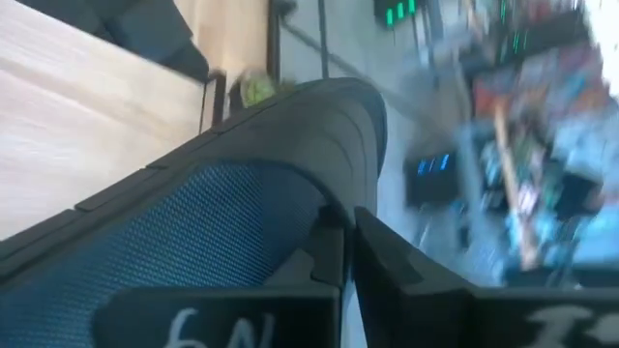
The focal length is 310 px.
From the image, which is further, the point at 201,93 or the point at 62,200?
the point at 201,93

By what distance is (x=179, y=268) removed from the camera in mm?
110

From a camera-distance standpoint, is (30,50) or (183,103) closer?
(30,50)

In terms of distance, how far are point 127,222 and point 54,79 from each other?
0.23 meters

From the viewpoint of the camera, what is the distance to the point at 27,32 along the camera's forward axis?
0.23 m

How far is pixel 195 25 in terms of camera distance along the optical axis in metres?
0.52

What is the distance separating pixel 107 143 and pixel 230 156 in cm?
21.1

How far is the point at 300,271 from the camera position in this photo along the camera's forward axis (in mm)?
68

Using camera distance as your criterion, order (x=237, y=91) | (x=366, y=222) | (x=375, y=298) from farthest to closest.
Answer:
1. (x=237, y=91)
2. (x=366, y=222)
3. (x=375, y=298)

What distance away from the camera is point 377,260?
0.240 feet

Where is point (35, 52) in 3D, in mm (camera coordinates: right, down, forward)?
(-215, -92, 237)

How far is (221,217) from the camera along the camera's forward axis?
0.12m

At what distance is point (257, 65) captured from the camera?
611 mm

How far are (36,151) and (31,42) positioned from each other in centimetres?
8.7

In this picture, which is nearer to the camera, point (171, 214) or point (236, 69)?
point (171, 214)

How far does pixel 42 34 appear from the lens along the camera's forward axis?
24.3cm

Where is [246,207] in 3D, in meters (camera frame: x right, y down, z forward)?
(-0.026, 0.014, 0.122)

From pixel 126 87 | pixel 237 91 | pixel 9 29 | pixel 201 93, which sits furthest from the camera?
pixel 237 91

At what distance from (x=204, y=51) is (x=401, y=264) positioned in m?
0.54

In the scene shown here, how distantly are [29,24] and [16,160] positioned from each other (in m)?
0.11

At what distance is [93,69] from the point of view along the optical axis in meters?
0.27

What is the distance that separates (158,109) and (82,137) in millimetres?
72

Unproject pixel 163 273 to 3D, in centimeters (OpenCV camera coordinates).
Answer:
(-5.1, 3.5, 10.7)
